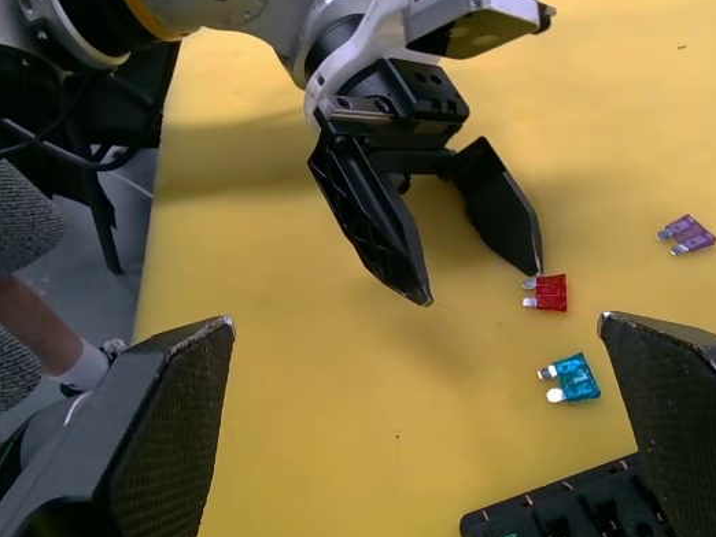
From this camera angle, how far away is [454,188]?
0.294 metres

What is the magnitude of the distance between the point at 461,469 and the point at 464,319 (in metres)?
0.068

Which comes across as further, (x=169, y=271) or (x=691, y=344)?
(x=169, y=271)

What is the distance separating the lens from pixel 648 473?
8.7cm

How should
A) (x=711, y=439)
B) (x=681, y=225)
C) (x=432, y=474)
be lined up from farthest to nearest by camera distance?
(x=681, y=225)
(x=432, y=474)
(x=711, y=439)

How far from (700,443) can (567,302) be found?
0.583 feet

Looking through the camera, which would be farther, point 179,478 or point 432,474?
point 432,474

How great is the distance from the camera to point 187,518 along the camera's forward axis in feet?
0.252

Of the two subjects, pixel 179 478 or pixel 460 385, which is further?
pixel 460 385

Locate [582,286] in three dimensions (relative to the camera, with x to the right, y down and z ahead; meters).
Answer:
(0.105, 0.009, 0.247)

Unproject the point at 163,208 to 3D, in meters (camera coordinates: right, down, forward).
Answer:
(-0.113, -0.035, 0.317)

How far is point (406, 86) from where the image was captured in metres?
0.234

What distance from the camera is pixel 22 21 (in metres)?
0.273

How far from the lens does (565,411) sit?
0.211m

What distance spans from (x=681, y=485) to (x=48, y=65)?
12.91 inches

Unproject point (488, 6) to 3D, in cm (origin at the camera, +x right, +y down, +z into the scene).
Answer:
(4.6, -9.2, 18.9)

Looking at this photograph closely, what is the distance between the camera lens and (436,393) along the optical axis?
22.2cm

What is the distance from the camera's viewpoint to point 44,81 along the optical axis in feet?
0.945

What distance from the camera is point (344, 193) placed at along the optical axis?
21.9cm

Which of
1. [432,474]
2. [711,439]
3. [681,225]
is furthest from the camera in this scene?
[681,225]

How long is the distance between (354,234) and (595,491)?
0.418ft

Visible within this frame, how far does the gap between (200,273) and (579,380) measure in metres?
0.191

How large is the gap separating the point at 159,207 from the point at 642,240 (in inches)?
10.36
